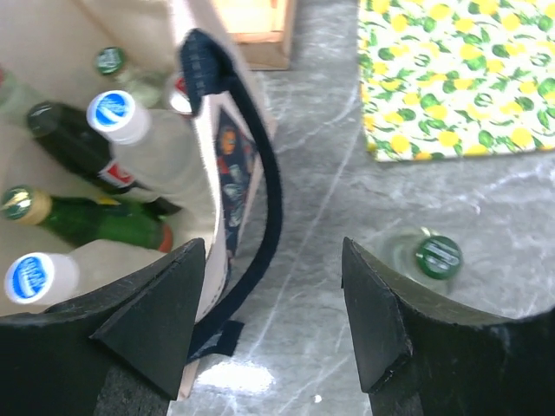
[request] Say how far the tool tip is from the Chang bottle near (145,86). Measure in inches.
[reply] Approx. 9.3 in.
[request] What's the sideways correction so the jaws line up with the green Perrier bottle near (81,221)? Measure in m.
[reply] Left: 0.162 m.
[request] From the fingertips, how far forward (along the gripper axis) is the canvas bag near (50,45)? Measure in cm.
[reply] Approx. 18.8 cm.
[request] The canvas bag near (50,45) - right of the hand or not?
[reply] No.
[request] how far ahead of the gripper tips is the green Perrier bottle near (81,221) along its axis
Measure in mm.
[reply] Approx. 86 mm.
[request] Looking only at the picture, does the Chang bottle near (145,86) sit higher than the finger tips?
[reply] Yes.
